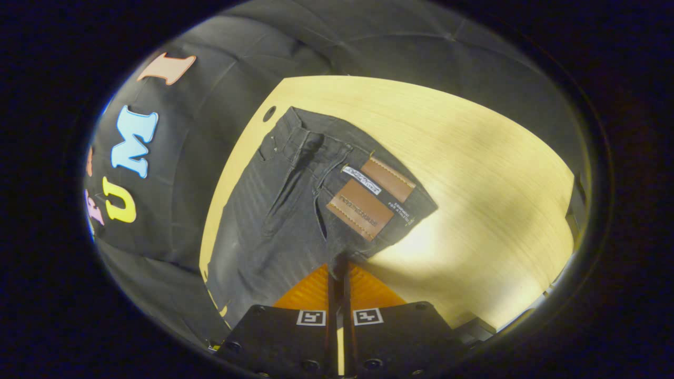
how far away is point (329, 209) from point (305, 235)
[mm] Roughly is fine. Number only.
47
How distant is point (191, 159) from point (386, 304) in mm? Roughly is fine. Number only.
921
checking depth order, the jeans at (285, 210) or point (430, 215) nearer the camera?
point (430, 215)
